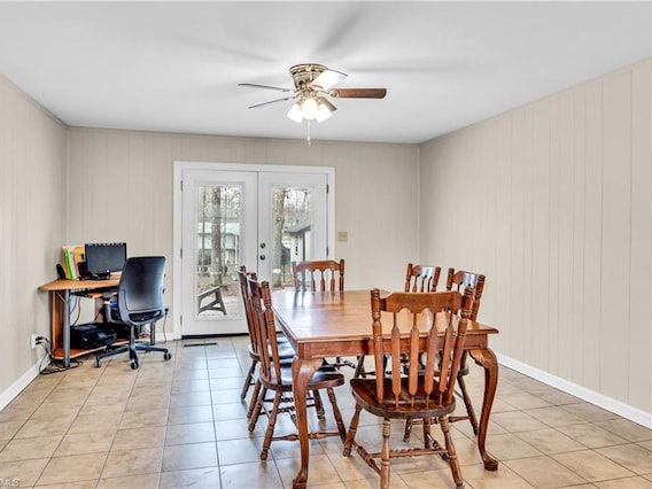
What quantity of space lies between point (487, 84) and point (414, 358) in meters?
2.29

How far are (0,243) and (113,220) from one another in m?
1.84

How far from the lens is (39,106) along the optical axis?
4052 mm

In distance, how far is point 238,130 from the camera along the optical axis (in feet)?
16.5

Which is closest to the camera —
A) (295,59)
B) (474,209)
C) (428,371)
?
(428,371)

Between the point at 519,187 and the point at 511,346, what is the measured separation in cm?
137

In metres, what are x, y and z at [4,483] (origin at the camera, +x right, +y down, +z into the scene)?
(-1.47, 1.09, 2.25)

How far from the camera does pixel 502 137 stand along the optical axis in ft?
14.0

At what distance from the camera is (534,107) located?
3.86 meters

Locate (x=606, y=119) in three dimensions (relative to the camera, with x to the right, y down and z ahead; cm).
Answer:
(187, -83, 318)

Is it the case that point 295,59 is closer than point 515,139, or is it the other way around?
point 295,59

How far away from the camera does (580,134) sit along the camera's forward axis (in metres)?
3.39

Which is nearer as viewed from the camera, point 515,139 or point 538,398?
point 538,398

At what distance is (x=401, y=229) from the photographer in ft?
19.2

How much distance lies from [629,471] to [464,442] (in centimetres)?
79

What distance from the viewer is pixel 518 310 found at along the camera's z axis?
161 inches

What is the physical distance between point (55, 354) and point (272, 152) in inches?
115

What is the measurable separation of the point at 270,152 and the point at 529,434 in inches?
153

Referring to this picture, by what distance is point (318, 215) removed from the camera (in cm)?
563

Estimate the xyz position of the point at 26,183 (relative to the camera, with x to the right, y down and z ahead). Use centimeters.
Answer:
(-229, -47, 377)

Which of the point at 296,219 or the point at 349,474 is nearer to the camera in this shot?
the point at 349,474

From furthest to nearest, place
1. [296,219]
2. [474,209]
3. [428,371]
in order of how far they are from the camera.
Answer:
[296,219]
[474,209]
[428,371]

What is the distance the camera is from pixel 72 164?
4.96m
